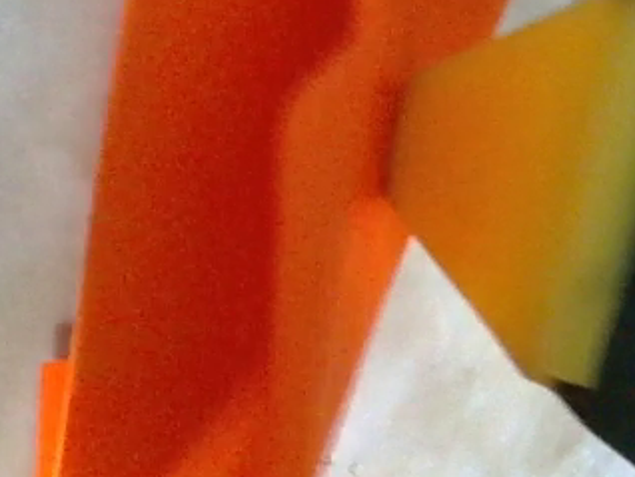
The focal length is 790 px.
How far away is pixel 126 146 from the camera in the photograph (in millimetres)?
81

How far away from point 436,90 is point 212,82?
0.079ft

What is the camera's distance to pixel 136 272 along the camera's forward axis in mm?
84

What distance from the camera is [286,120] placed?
93mm

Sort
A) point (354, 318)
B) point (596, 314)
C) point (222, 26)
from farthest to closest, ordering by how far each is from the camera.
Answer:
point (354, 318)
point (222, 26)
point (596, 314)

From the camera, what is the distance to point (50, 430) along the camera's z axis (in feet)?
0.270

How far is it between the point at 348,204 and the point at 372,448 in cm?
4.6

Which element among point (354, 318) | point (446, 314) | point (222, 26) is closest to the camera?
point (222, 26)

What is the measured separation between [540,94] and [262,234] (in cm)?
3.9

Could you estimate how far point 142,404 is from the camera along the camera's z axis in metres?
0.088

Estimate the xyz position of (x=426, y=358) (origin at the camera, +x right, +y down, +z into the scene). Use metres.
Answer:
(0.018, 0.020, 0.132)

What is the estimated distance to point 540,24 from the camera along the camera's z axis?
69 millimetres

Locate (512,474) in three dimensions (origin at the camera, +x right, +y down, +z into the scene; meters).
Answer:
(0.041, 0.050, 0.165)

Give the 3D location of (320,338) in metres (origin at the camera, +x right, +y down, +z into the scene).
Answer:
(0.000, 0.013, 0.105)

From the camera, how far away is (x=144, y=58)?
0.080 meters

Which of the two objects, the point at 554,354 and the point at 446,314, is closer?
the point at 554,354

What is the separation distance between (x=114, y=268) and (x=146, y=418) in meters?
0.018

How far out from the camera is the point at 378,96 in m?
0.100

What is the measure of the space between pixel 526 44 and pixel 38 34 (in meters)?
0.045

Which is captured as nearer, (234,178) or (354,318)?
(234,178)

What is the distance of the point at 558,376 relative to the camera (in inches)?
2.43
